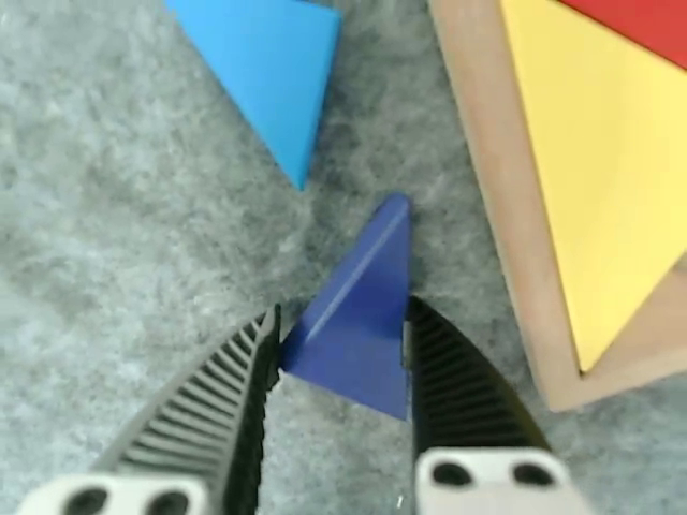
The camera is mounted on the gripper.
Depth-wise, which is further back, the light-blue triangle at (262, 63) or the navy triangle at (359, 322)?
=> I'd go with the navy triangle.
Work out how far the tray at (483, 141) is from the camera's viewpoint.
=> Somewhere near 3.6 inches.
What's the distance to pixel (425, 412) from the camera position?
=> Looks like 3.5 inches.
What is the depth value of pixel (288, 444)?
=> It's about 5.4 inches away.
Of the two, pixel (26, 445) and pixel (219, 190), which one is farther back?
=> Pixel (26, 445) lies farther out.
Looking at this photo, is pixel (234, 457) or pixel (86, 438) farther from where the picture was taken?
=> Probably pixel (86, 438).
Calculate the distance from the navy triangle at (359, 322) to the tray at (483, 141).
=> Close to 1.8 inches.
